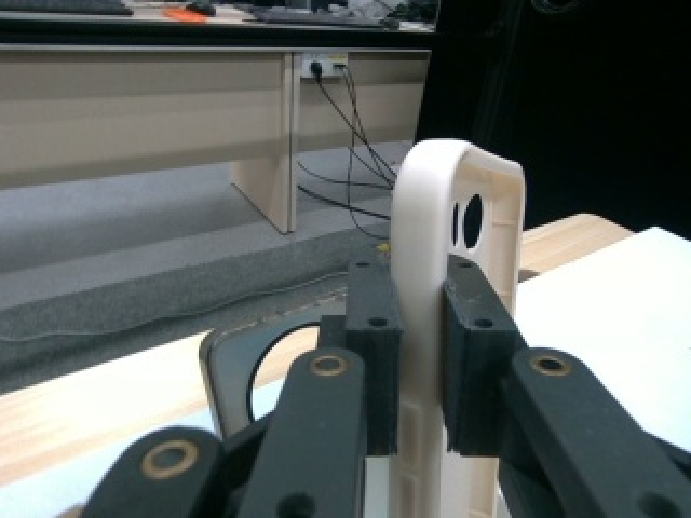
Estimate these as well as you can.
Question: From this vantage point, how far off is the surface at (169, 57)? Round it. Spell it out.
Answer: four feet

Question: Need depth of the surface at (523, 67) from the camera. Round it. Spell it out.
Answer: four feet

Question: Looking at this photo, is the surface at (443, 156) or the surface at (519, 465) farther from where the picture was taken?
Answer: the surface at (443, 156)

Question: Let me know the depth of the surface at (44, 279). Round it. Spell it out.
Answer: five feet

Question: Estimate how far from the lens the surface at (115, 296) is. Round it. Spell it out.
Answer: five feet

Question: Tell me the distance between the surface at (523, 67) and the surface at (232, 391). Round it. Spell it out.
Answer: five feet

